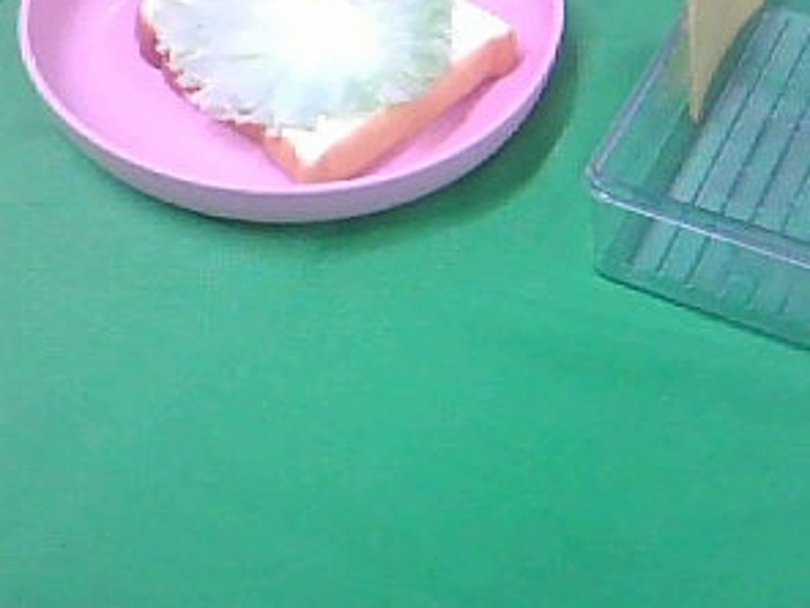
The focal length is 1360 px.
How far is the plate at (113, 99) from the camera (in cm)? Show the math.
Real span ≈ 20.1 cm
Edges: (20, 34), (559, 34)
Span in pixels = 559 − 20 = 539 px
Depth = focal length × real span / span in pixels = 1360 × 20.1 / 539 = 50.7 cm
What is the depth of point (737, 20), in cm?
54.6
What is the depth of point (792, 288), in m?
0.45
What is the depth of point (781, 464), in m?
0.42
